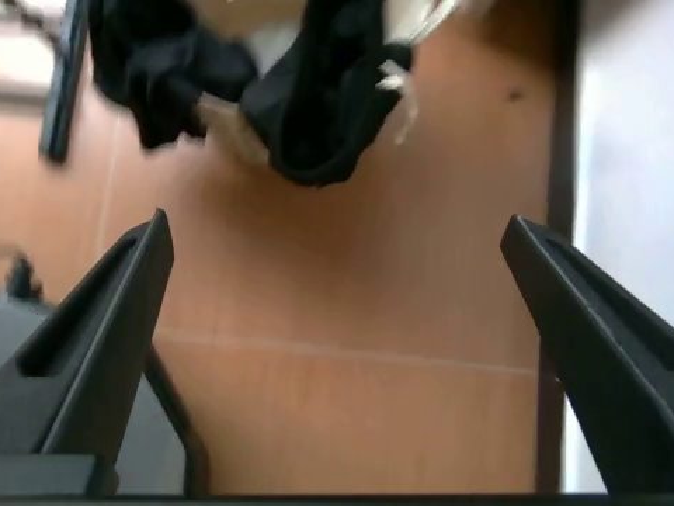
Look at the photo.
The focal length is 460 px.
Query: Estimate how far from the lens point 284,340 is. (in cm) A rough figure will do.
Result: approx. 87 cm
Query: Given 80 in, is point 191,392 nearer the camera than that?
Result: yes
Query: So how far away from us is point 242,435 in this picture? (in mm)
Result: approx. 833 mm
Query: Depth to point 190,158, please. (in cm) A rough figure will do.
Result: approx. 88 cm
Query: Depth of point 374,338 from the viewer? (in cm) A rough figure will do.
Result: approx. 88 cm
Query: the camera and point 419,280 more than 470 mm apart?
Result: yes
